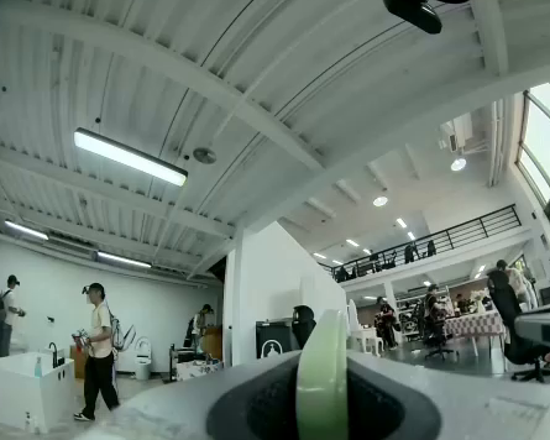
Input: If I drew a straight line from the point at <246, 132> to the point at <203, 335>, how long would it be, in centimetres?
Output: about 310.2 cm
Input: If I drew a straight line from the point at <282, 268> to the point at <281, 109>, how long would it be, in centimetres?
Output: about 291.1 cm
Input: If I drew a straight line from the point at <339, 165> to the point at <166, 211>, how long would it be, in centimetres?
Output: about 239.2 cm
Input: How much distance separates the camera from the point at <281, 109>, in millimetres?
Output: about 1558 mm
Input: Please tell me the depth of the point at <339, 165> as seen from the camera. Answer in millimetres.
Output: about 1709 mm
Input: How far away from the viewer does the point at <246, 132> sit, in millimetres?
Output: about 1777 mm
